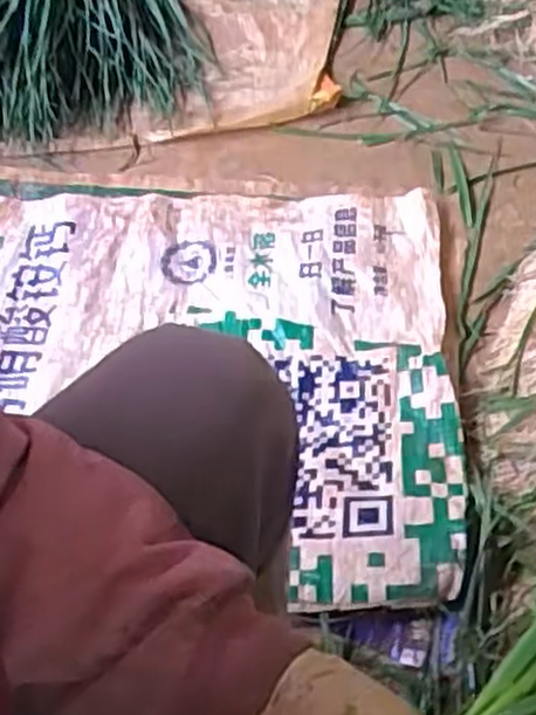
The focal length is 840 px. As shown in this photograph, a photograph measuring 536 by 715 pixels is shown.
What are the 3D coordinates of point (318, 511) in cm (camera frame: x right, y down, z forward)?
(5.1, 15.0, 83.9)

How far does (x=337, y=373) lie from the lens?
943mm

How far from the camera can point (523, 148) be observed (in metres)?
1.129

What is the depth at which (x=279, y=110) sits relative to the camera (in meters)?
1.213

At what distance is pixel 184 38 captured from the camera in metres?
1.332

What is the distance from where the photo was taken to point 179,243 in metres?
1.095

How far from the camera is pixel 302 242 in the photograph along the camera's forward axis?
1043 mm

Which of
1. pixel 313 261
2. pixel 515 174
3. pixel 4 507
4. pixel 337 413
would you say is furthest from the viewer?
pixel 515 174

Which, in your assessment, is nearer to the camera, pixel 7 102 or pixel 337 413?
pixel 337 413

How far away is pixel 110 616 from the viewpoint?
1.215 feet

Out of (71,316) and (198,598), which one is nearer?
(198,598)

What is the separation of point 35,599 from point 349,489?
1.712 feet

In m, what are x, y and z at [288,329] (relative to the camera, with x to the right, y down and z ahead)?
(0.024, -0.034, 0.975)

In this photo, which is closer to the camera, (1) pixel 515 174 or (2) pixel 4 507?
(2) pixel 4 507

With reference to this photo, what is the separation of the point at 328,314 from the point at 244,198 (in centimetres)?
23.5

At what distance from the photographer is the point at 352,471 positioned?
865 mm

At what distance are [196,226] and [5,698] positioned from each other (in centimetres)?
82.1

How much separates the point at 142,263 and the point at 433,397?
413 millimetres

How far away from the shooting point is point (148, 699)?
1.170ft

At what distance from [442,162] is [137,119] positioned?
1.535ft

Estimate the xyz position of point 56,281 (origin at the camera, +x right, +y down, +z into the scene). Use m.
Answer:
(-0.267, -0.098, 1.077)

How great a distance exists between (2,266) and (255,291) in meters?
0.347

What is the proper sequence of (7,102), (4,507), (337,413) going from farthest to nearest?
1. (7,102)
2. (337,413)
3. (4,507)
